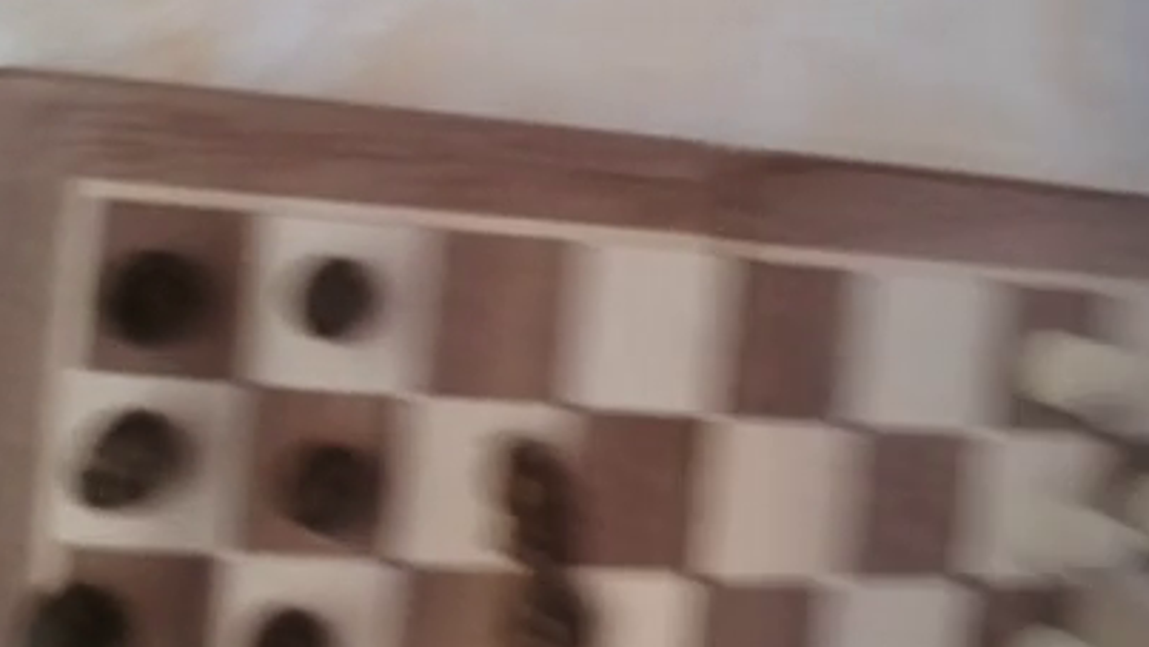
> Planning a pinch grasp on the small dark pawn at pixel (x=337, y=292): how wide is it in cm? Answer in JSON.
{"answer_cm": 1.3}
> Give me the depth of the board. Give it in cm. Answer in JSON.
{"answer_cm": 27.4}
> Say the depth of the round-headed dark pawn at pixel (x=295, y=645). Give it in cm. Answer in JSON.
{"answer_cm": 24.9}
